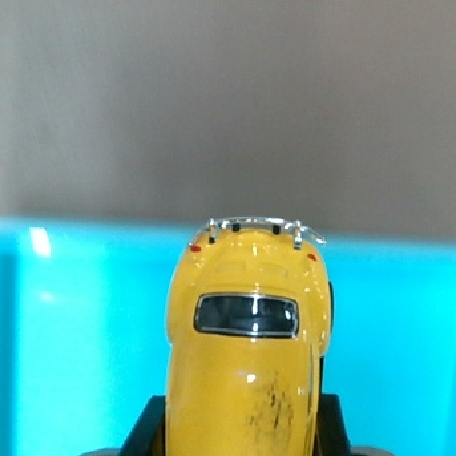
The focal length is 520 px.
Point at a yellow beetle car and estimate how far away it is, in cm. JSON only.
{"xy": [250, 291], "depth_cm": 14.2}
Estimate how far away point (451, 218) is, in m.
0.349
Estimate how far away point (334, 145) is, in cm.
32.1
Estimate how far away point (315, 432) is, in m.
0.140
